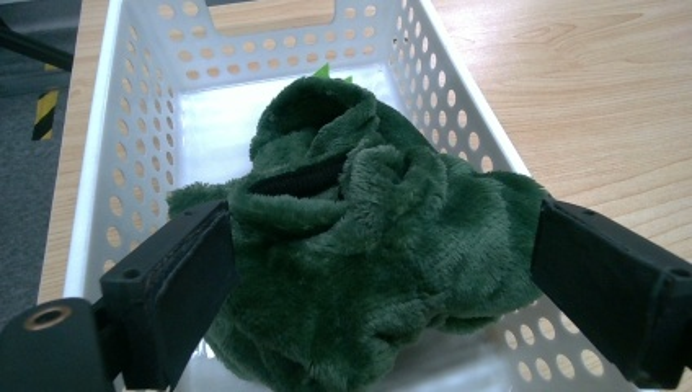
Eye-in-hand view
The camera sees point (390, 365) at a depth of 4.1 inches.
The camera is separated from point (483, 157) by 6.3 inches.
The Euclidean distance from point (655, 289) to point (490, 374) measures 5.2 inches.
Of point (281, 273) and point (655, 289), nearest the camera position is point (655, 289).
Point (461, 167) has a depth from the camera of 5.2 inches.
